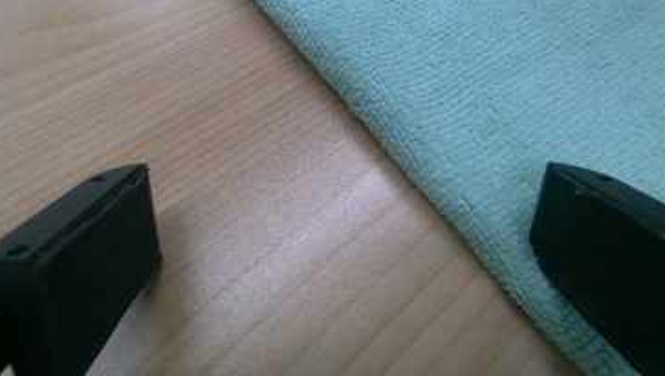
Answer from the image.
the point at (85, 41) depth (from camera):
4.8 in.
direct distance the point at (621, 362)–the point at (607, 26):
3.8 in.
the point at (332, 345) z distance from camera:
3.6 in.
